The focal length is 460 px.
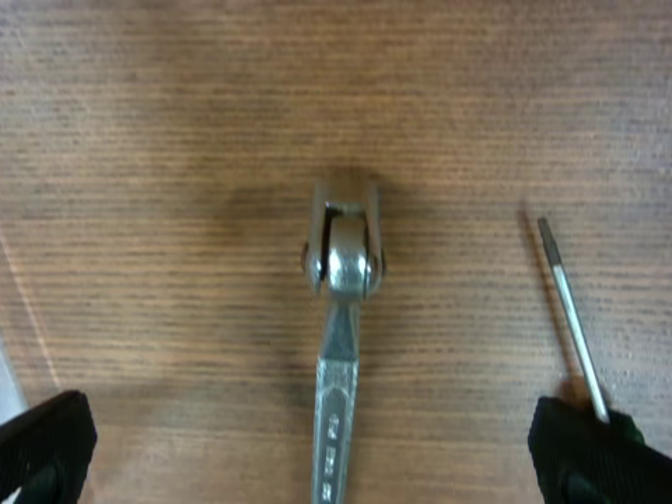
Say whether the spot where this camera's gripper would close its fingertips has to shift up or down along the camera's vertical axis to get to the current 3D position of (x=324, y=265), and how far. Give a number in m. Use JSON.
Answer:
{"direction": "up", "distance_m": 0.032}

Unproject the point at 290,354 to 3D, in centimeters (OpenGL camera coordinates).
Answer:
(-1.4, -3.0, -13.4)

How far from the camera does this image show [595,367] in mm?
136

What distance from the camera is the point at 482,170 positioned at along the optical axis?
0.12 meters

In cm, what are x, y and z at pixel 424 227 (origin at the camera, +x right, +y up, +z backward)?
(2.3, 0.6, -12.1)

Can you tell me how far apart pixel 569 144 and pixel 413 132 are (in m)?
0.04

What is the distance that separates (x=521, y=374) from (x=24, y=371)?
0.495 ft

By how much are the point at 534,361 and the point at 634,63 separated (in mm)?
81

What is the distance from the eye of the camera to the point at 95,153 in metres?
0.11

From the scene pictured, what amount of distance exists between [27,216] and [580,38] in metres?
0.15

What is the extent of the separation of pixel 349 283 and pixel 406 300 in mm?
44

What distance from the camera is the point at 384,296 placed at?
5.02 inches

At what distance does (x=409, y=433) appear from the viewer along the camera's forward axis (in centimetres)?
14.3

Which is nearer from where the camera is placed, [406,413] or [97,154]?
[97,154]

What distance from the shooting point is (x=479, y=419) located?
5.58 inches

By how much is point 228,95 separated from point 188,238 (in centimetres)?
3.9

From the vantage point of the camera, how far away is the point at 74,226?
0.12 meters

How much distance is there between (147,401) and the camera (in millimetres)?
139

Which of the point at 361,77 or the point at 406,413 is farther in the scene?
the point at 406,413

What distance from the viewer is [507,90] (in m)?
0.11

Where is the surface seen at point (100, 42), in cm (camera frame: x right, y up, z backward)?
(-5.6, 5.0, -10.4)

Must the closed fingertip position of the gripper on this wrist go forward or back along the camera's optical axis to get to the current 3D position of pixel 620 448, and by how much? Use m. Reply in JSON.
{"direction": "back", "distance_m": 0.022}

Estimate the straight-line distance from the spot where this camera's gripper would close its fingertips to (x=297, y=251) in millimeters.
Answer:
45

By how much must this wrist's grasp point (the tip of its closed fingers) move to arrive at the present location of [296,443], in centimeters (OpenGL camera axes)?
(-0.7, -2.7, -5.0)
